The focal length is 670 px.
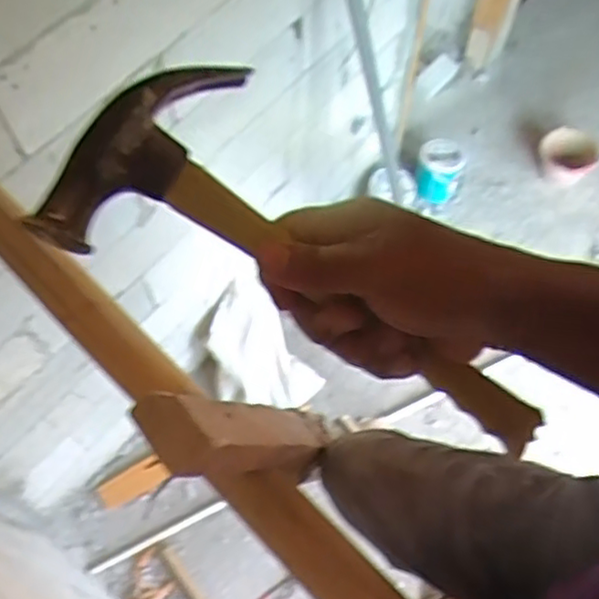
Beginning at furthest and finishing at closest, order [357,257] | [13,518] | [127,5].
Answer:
[13,518] → [127,5] → [357,257]

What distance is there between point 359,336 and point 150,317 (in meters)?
1.51

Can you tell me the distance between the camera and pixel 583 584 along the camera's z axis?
1.517 ft

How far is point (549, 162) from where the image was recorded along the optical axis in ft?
7.61

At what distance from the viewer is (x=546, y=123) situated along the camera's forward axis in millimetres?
2126

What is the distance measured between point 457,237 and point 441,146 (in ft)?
6.70

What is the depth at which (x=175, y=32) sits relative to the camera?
47.25 inches

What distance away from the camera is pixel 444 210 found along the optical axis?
2.35 meters

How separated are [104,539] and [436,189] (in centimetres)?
157.6

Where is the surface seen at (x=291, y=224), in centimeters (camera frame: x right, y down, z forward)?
(-0.4, -3.6, 32.0)

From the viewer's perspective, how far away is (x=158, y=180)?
0.29 meters

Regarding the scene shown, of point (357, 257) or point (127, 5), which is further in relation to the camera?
point (127, 5)

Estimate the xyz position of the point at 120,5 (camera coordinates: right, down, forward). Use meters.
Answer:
(-0.291, -0.477, 1.083)

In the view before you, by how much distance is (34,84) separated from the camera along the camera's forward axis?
39.98 inches

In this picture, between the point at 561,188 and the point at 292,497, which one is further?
the point at 561,188

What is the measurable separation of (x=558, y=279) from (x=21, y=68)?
0.91 metres

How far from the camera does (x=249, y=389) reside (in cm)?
206.2

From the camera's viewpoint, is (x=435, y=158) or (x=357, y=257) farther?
(x=435, y=158)

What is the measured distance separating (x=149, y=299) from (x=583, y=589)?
4.610ft

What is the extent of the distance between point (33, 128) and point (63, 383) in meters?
0.76

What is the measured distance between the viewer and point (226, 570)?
2.01 m

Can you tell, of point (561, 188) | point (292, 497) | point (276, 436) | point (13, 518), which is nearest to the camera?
point (276, 436)

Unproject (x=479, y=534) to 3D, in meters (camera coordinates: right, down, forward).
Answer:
(0.149, 0.194, 0.555)
